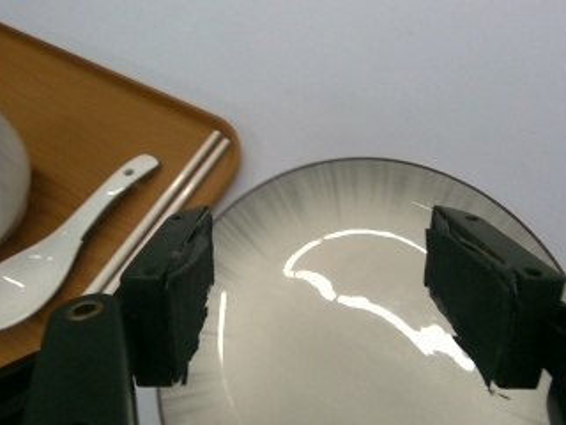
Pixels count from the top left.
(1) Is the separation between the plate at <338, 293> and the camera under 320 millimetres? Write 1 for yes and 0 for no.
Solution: 1
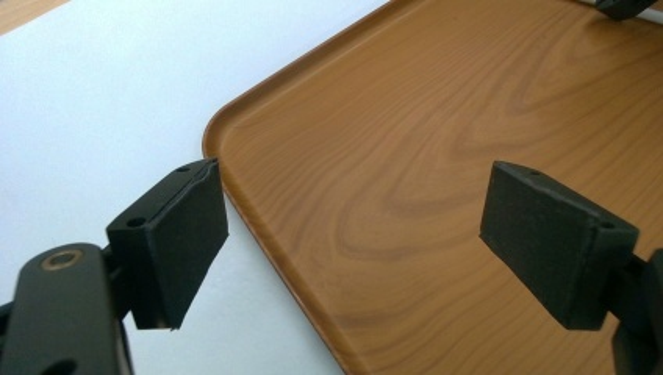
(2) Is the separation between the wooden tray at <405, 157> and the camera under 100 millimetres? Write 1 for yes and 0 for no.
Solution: 0
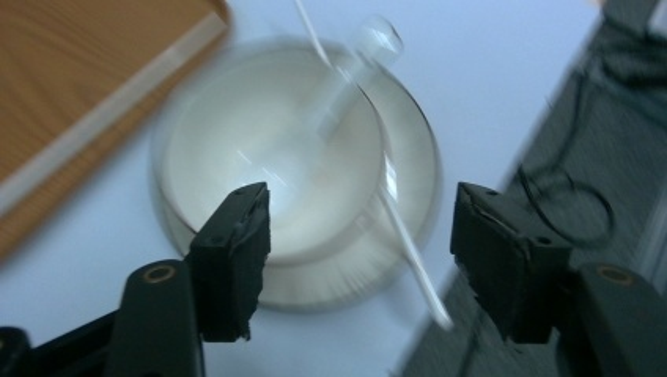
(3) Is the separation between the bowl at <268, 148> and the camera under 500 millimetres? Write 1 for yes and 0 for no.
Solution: 1
